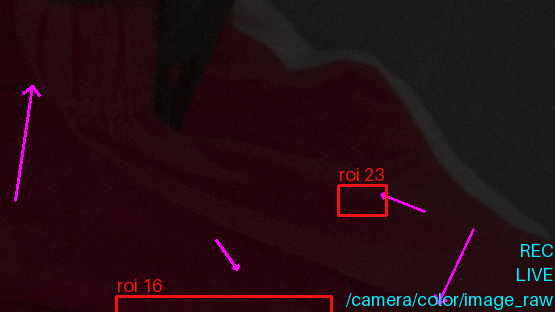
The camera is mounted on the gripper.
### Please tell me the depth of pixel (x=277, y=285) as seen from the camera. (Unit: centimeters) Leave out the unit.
15.4

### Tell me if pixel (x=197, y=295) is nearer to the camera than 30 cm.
Yes.

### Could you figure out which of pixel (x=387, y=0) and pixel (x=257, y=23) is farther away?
pixel (x=387, y=0)

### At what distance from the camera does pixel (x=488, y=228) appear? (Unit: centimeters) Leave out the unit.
20.4

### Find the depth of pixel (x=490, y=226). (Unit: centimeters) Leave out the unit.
20.6

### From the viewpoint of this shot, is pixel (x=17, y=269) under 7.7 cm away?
No.

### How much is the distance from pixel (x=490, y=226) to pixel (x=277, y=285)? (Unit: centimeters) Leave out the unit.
9.6

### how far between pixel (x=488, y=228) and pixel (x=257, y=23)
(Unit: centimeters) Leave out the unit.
12.2

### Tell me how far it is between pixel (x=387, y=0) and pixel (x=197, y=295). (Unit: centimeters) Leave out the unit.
11.9

